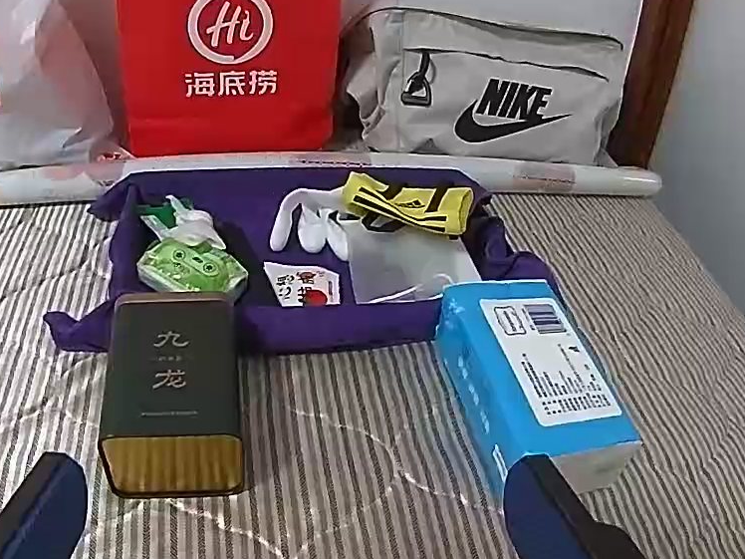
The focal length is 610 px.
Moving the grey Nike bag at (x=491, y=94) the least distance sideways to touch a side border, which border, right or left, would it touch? Right.
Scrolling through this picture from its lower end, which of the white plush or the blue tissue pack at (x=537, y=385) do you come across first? The blue tissue pack.
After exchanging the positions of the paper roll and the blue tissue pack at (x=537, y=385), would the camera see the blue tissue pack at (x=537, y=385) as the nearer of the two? No.
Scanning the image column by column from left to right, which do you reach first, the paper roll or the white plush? The white plush.
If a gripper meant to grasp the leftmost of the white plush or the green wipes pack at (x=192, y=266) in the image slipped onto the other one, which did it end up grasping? The white plush.
